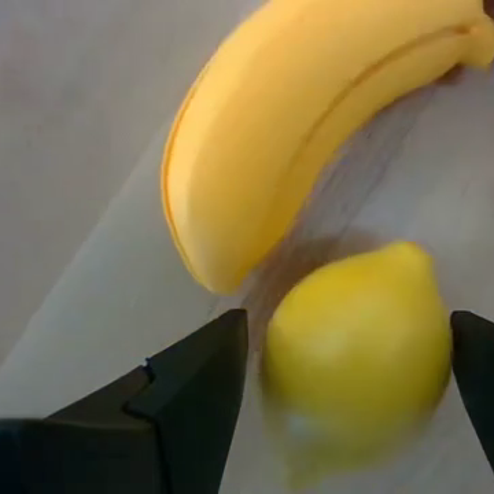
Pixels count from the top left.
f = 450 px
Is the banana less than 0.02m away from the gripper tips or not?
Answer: no
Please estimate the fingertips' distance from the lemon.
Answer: The lemon lies roughly 0.017m from the fingertips.
